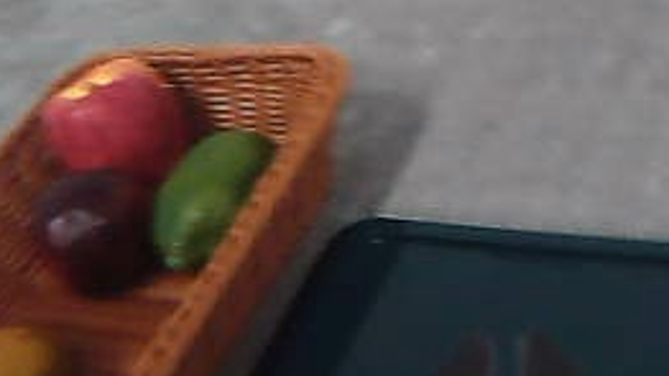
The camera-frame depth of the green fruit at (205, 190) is 0.56 metres.
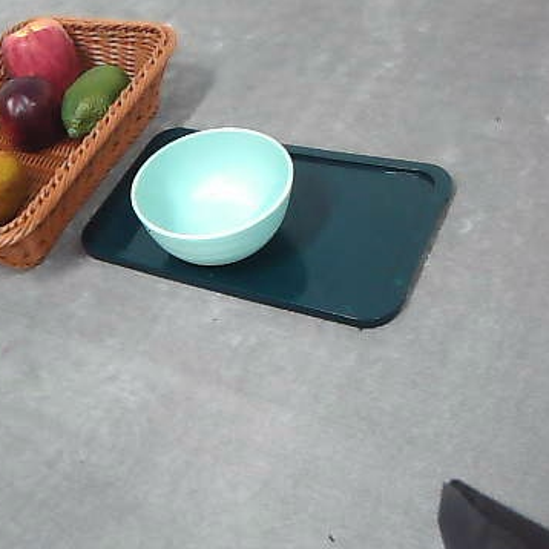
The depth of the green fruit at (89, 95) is 0.61 metres.
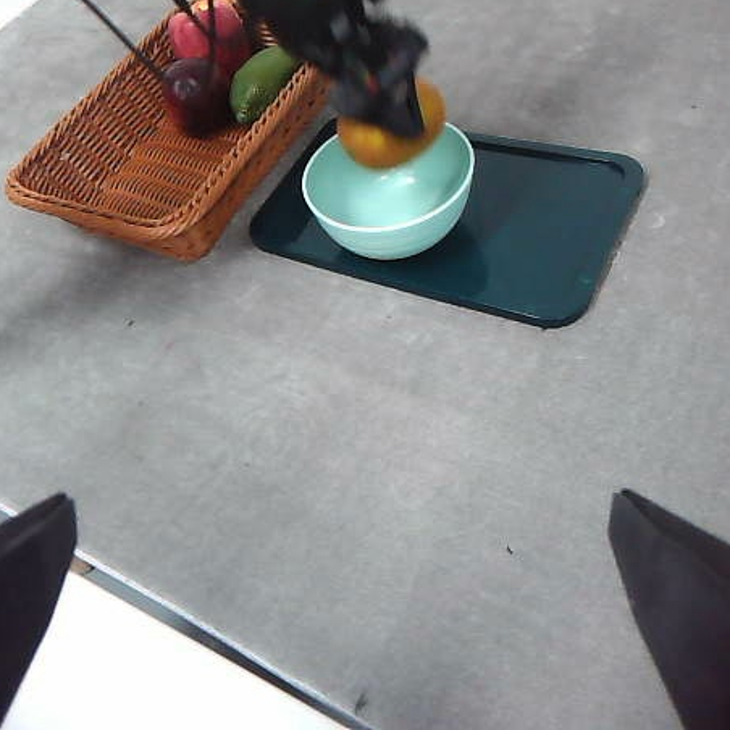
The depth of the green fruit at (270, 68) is 0.61 metres.
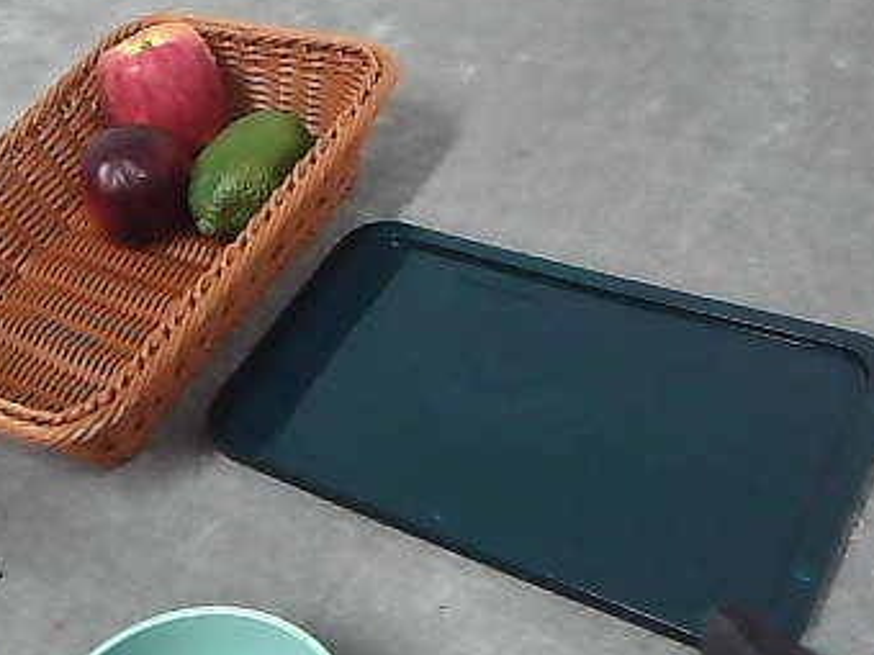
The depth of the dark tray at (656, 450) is 0.48 metres.
